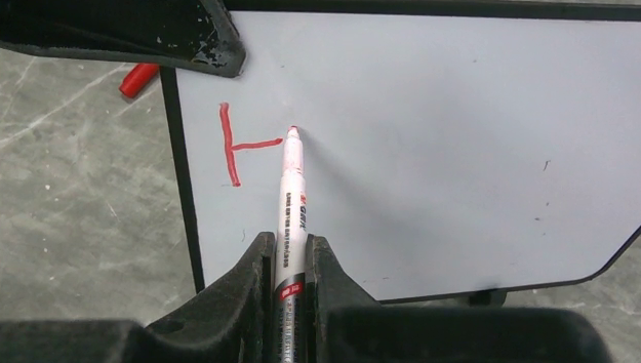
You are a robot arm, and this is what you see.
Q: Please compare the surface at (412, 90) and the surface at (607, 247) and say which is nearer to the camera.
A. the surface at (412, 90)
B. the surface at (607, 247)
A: A
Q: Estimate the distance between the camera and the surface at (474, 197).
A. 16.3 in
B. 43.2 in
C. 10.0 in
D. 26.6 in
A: C
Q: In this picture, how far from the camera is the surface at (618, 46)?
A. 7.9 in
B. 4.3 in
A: A
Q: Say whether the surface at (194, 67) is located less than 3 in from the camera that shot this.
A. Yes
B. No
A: B
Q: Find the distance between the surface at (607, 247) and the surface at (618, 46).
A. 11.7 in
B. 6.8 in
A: B
